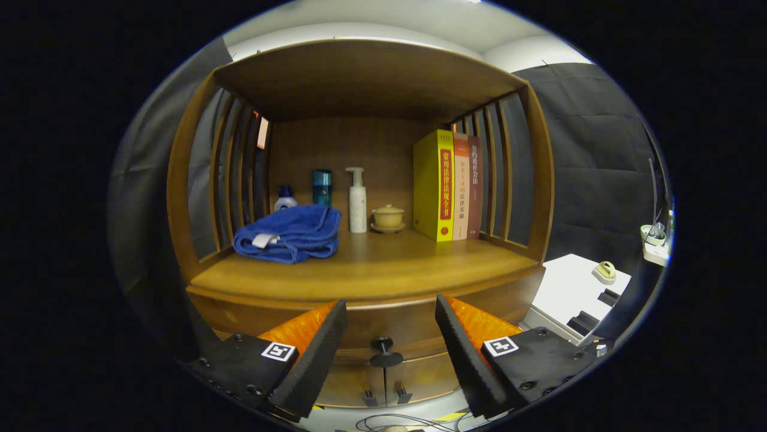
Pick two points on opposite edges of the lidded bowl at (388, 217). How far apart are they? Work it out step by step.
Real size ≈ 8.5 cm
Edge pixels: (371, 218), (402, 218)
Size in the image = 402 - 371 = 31 px
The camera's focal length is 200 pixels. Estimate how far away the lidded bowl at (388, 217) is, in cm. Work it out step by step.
Distance = focal length * real size / size in the image = 200 * 8.5 / 31 = 54.8 cm
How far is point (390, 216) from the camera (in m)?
0.524
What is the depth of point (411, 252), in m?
0.373
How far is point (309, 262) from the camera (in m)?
0.303
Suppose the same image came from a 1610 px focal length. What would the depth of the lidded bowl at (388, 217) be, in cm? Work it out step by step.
Distance = focal length * real size / size in the image = 1610 * 8.5 / 31 = 441.5 cm
